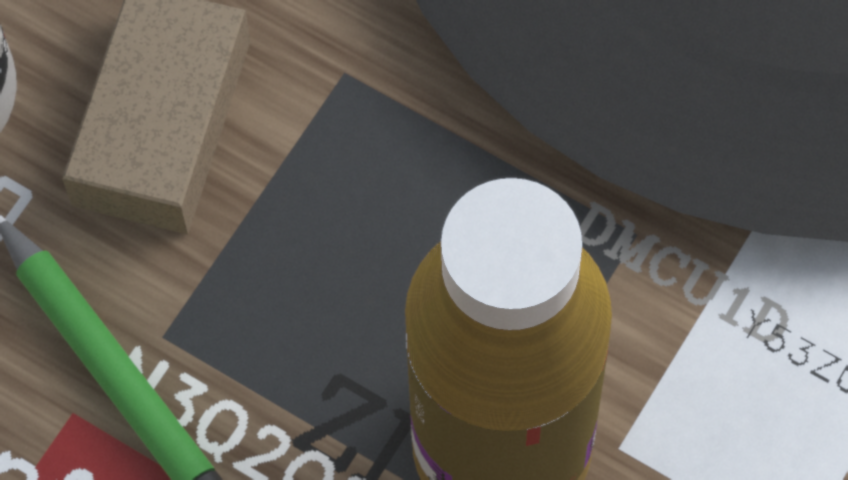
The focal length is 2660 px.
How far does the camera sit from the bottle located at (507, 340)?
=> 581 millimeters
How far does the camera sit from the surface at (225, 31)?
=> 722 millimeters
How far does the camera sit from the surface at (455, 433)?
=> 624 millimeters
